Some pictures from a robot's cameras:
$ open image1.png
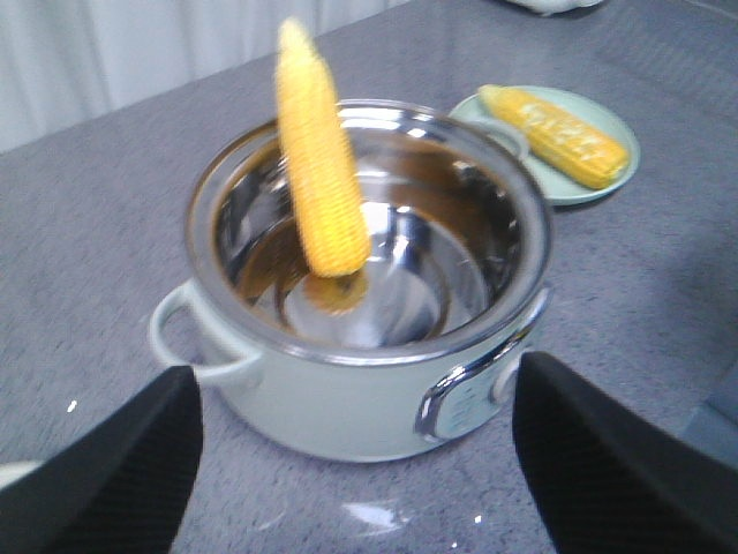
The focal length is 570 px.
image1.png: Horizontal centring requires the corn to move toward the left.
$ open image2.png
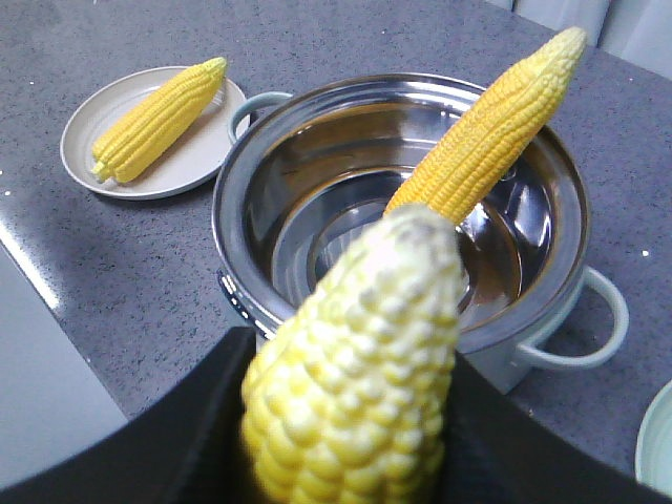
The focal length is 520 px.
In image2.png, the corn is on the left.
